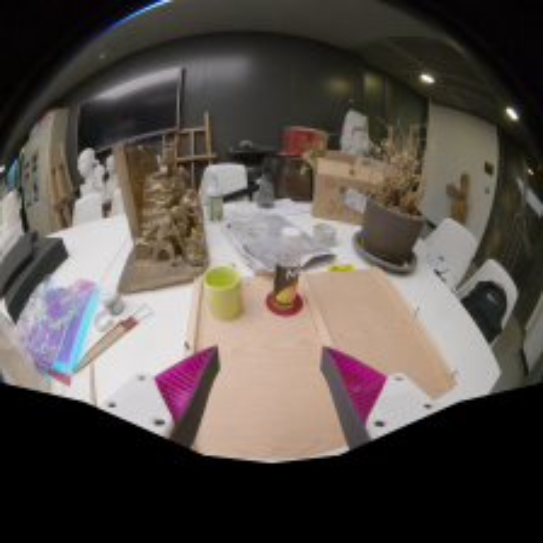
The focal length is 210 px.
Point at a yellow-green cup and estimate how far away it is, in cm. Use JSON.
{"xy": [224, 294], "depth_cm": 40.5}
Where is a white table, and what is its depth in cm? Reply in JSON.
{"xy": [146, 304], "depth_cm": 46.8}
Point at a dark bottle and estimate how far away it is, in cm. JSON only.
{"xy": [287, 289], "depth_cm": 45.6}
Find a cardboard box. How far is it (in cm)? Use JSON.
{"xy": [355, 185], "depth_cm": 81.8}
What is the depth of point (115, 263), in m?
0.595
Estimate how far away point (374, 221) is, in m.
0.608
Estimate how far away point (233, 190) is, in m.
1.675
